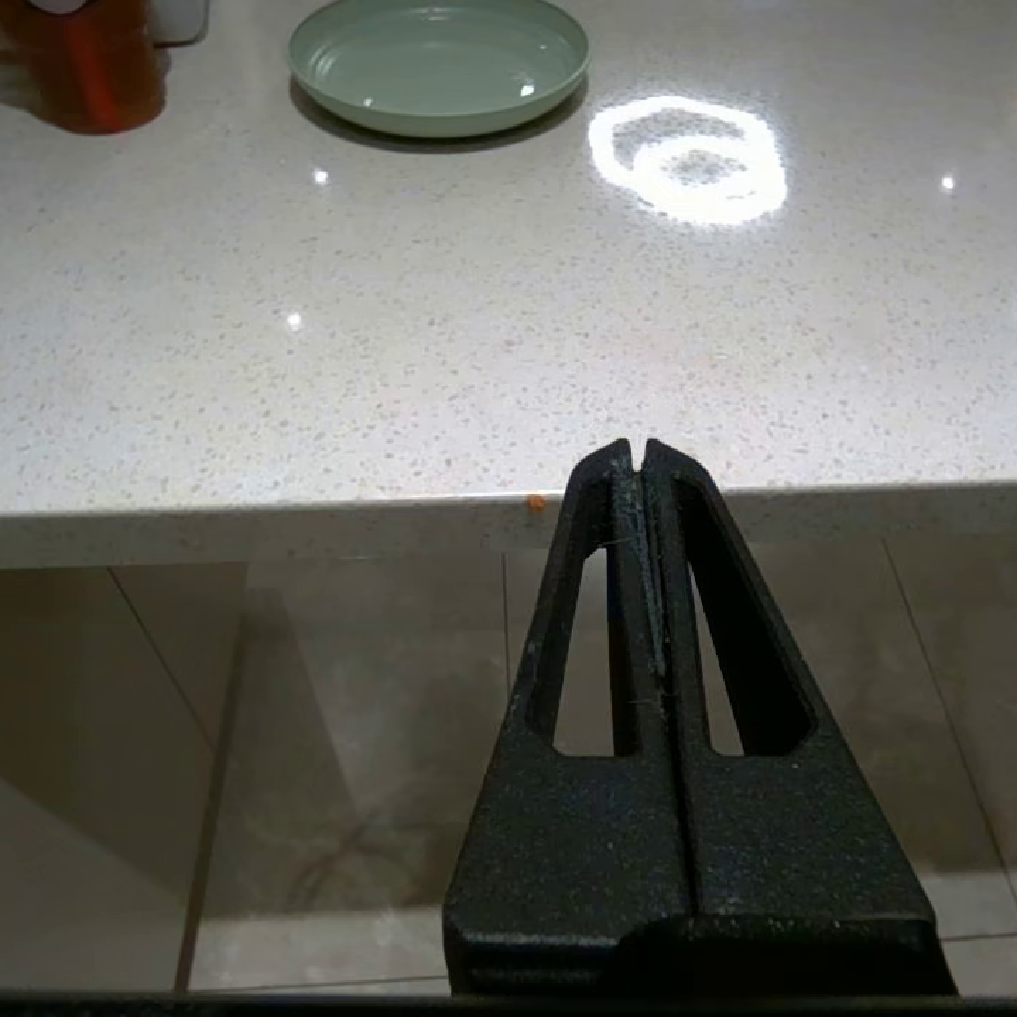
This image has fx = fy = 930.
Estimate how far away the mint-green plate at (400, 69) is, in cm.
59.8
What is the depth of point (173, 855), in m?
0.955
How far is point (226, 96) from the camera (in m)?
0.608
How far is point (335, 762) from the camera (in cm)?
122.6
